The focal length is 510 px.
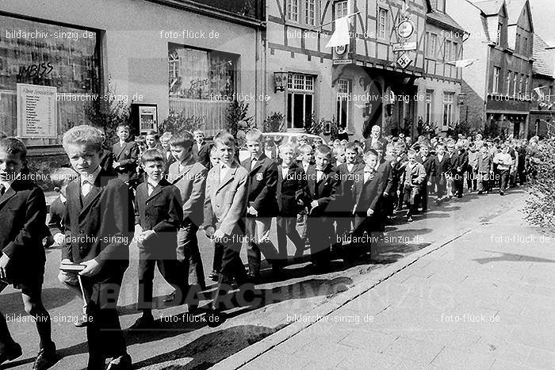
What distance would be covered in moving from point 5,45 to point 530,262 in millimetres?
10632

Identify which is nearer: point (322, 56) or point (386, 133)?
point (322, 56)

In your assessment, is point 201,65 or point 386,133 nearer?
point 201,65

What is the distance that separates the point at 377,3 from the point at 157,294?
1963cm

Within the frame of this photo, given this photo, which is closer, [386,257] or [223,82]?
[386,257]

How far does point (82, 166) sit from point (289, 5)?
16.3m

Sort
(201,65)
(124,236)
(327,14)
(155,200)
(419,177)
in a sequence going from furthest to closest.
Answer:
(327,14)
(201,65)
(419,177)
(155,200)
(124,236)

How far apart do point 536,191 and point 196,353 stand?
714cm

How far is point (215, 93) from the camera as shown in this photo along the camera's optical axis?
16.1 meters

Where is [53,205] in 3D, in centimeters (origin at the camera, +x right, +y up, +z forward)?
(-209, -19, 480)

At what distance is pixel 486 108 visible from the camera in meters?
36.8

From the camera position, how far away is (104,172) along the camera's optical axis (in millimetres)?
3643

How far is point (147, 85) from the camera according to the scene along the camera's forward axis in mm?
13570

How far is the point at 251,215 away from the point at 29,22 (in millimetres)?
8155

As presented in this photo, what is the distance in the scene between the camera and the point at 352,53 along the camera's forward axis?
20.3m

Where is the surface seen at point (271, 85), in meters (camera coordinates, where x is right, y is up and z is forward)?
(-0.21, 3.43, 17.77)

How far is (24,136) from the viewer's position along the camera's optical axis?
440 inches

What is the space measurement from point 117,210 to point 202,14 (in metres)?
12.6

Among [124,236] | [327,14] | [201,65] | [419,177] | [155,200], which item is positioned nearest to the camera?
[124,236]

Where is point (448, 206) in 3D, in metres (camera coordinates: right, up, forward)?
(4.44, -0.56, 13.34)

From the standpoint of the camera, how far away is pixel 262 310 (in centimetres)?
525

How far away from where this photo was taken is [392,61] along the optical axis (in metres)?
23.4

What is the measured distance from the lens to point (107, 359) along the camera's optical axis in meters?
4.18
